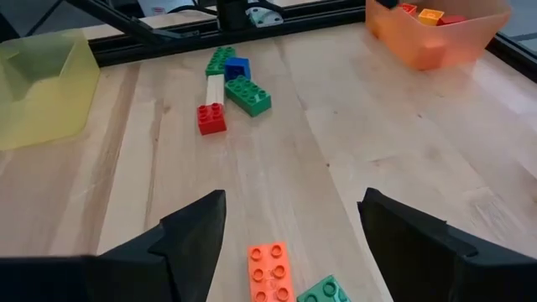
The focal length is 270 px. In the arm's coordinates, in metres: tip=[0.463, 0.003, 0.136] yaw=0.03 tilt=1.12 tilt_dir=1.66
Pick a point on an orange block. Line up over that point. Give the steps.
Orange block: at (269, 268)
Where the gripper would land: (305, 299)
Offset right in the image ≈ -0.024 m
Offset up in the image ≈ 0.018 m
Image right, in the arm's axes = (cos(yaw), sin(yaw)) = (cos(0.03), sin(0.03)) = (1.000, 0.030)
Image up, in the arm's axes = (-sin(yaw), cos(yaw)) = (-0.030, 1.000)
Move = offset right * image right + offset up * image up = -0.024 * (1.000, 0.030) + 0.018 * (-0.030, 1.000) = (-0.025, 0.017) m
Target = tip + move = (0.463, 0.003) + (-0.025, 0.017) = (0.438, 0.020) m
Length of the move = sqrt((-0.025)^2 + 0.017^2) = 0.030 m
Lined up to begin with (within 0.02 m)? 0.030 >= 0.02, so no
